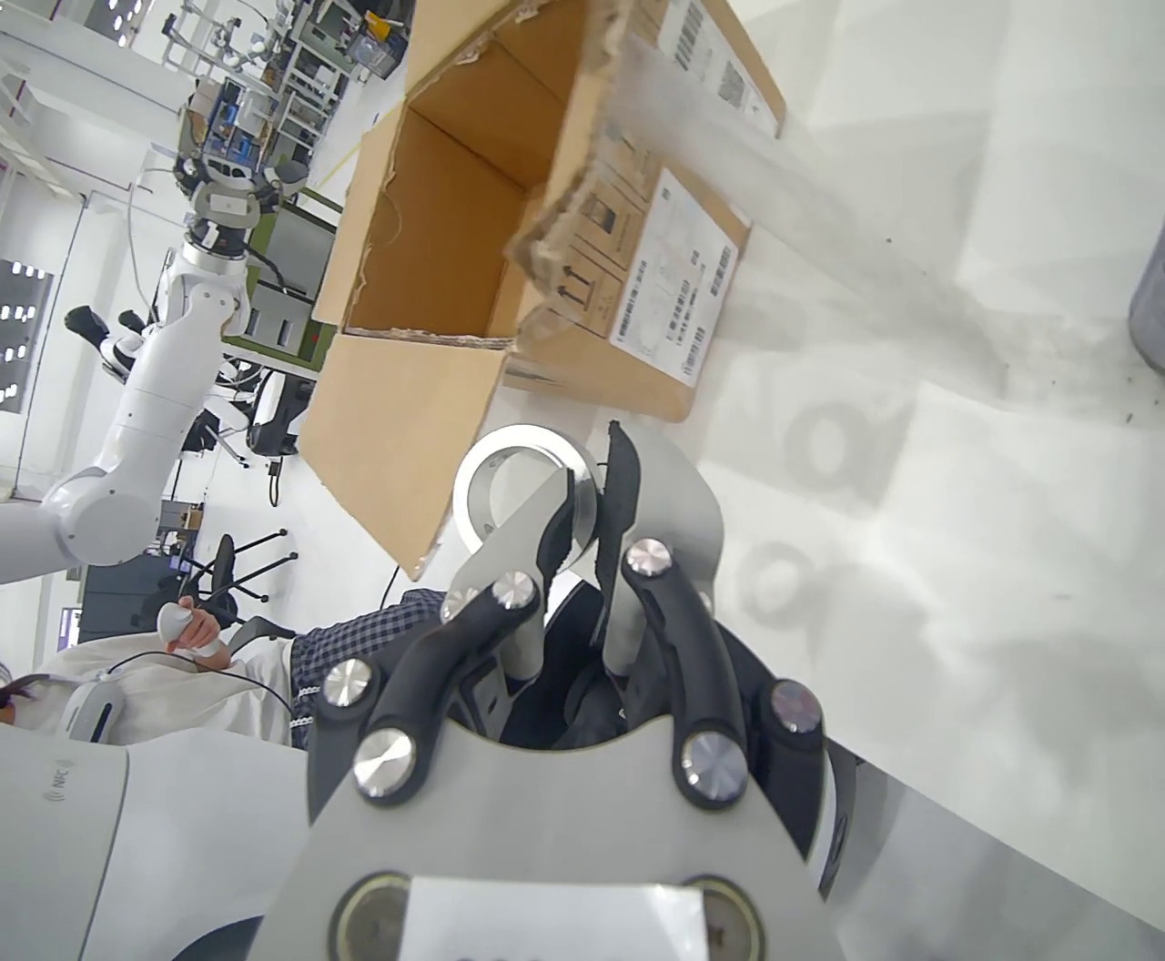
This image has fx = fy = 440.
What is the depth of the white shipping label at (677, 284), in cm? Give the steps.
True size ≈ 10.1 cm
Edges: (652, 365), (702, 206)
Size in pixels = √((702 − 652)² + (365 − 206)²) = 167 px
Depth = focal length × true size ÷ size in pixels = 440 × 10.1 ÷ 167 = 26.6 cm
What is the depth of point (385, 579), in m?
1.899
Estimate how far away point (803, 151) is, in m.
0.278
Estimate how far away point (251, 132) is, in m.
4.375
